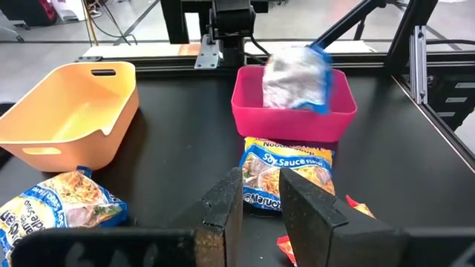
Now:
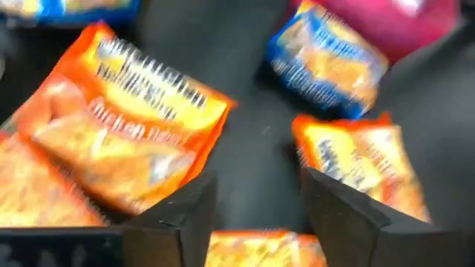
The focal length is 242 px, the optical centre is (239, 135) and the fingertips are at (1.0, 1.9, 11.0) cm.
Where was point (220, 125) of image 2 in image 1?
out of view
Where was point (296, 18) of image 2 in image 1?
[246, 153]
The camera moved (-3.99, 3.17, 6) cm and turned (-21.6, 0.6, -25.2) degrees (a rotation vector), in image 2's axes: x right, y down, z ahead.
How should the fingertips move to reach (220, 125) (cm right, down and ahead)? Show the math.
Same point in image 1: out of view, so can't triangulate
Depth by eye ≈ 19.0 cm
Right of the camera = (x − centre x) × depth / focal length = (220 − 239) × 19.0 / 242 = -1.5 cm
Down from the camera = (y − centre y) × depth / focal length = (125 − 135) × 19.0 / 242 = -0.8 cm
From the fingertips = (right, down, depth) − fingertips = (-1.5, -0.8, 19.0) − (1.0, 1.9, 11.0) = (-2.5, -2.7, 8.0) cm
Between the fingers? no
